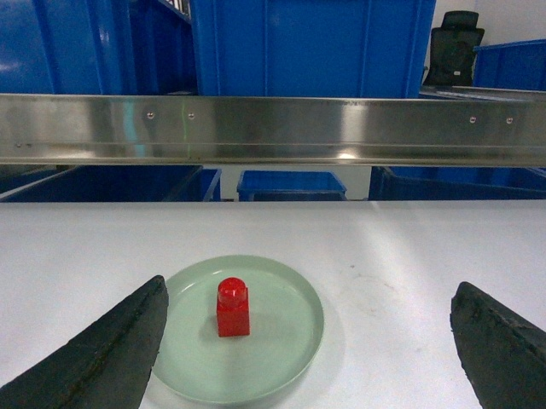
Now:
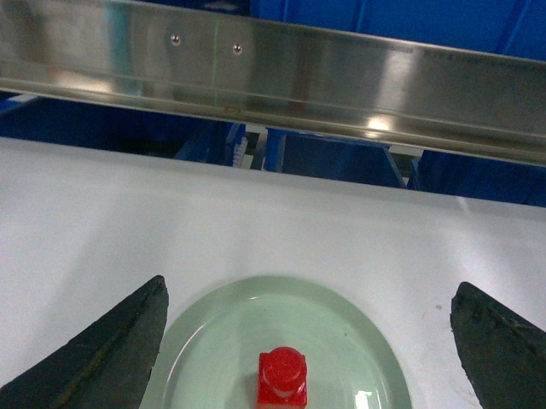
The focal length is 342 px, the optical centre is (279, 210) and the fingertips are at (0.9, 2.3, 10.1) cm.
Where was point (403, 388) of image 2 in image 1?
[320, 309]
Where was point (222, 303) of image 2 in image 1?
[194, 277]
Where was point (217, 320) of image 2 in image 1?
[190, 288]
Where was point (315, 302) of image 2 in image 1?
[260, 269]
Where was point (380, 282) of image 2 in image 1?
[311, 256]
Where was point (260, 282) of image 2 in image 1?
[222, 261]
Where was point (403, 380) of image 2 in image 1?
[320, 305]
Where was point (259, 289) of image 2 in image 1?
[221, 266]
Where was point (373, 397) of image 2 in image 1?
[301, 318]
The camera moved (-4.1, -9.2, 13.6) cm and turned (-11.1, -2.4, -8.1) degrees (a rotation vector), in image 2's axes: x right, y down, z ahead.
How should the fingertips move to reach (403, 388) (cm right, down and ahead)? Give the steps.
Same point in image 1: (320, 309)
Lens distortion: small
Corrected for the turn = (320, 309) rotated by (11.1, 2.4, 8.1) degrees = (323, 246)
Parallax in y = 246 - 388 = -142 px
Pixels from centre = 246 - 210 = 36 px
Depth = (focal length · move down - pixels from centre · move ahead) / parallax = (342 · (-9.2) - 36 · 13.6) / (-142) = (-3146.4 - 489.6) / (-142) = -3636 / (-142) = 25.6 cm
Right of the camera = (x - centre x) · depth / focal length = (403 - 279) · 25.6 / 342 = 9.3 cm
Down from the camera = (y - centre y) · depth / focal length = (388 - 210) · 25.6 / 342 = 13.3 cm
Offset = (right, down, depth) - fingertips = (9.3, 13.3, 25.6) - (0.9, 2.3, 10.1) = (8.4, 11.0, 15.5) cm
Would the fingertips close on that exact spot? no
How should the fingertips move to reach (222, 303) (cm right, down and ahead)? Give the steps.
Same point in image 1: (194, 277)
Lens distortion: small
Corrected for the turn = (194, 277) rotated by (11.1, 2.4, 8.1) degrees = (207, 199)
Parallax in y = 199 - 303 = -104 px
Pixels from centre = 199 - 210 = -11 px
Depth = (focal length · move down - pixels from centre · move ahead) / parallax = (342 · (-9.2) - (-11) · 13.6) / (-104) = (-3146.4 - (-149.6)) / (-104) = -2996.8 / (-104) = 28.8 cm
Right of the camera = (x - centre x) · depth / focal length = (222 - 279) · 28.8 / 342 = -4.8 cm
Down from the camera = (y - centre y) · depth / focal length = (303 - 210) · 28.8 / 342 = 7.8 cm
Offset = (right, down, depth) - fingertips = (-4.8, 7.8, 28.8) - (0.9, 2.3, 10.1) = (-5.7, 5.5, 18.7) cm
Would the fingertips close on that exact spot? no
